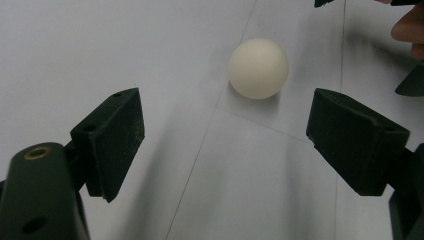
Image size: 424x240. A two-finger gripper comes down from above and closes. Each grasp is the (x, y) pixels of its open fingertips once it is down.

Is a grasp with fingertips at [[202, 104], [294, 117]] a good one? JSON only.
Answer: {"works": false, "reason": "slips"}

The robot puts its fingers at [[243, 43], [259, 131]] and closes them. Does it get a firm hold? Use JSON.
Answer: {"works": true}

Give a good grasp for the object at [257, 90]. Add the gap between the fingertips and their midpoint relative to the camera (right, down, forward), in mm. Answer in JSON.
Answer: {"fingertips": [[212, 62], [288, 103]], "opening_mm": 62, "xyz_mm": [28, -27, 155]}

